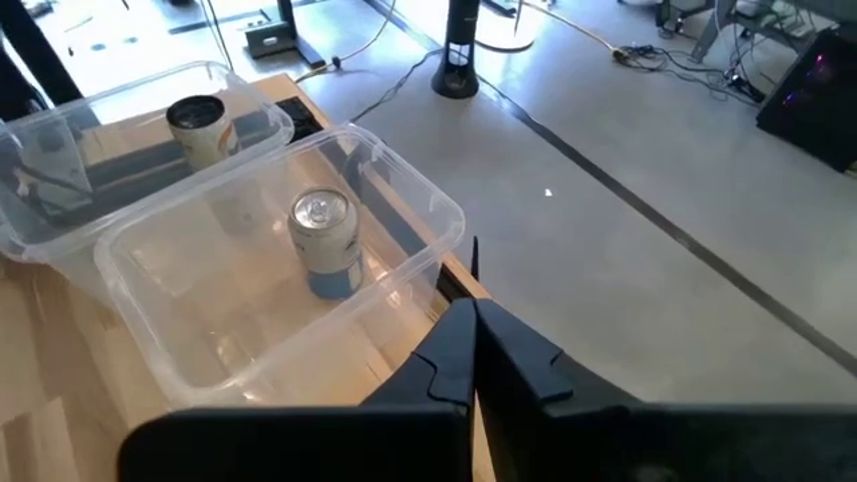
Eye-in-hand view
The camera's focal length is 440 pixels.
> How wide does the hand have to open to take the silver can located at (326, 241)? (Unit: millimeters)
59 millimeters
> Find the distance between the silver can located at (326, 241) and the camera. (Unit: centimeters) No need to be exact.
41 centimeters
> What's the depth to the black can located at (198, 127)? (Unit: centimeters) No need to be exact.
43 centimeters
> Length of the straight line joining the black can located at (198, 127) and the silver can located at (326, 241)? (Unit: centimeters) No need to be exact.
17 centimeters
